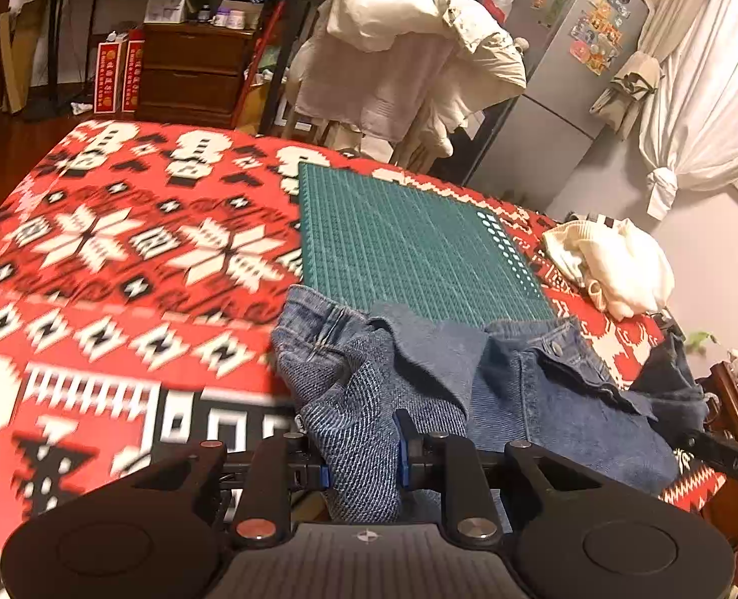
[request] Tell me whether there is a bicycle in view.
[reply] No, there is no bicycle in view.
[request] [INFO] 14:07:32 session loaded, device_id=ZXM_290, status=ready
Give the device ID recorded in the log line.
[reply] ZXM_290
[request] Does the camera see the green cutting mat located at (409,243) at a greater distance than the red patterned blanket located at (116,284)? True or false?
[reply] True
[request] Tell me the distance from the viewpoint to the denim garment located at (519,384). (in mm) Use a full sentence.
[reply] The denim garment located at (519,384) is at a depth of 214 millimeters.
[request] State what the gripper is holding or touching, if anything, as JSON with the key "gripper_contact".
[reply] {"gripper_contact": "blue denim garment"}
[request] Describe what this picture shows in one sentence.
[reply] A black gripper is at a piece of blue denim clothing on a red, black and white patterned cloth, with a green gridded mat behind it and a grey fridge and draped fabric in the background.
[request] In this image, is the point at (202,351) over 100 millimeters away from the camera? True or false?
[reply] True
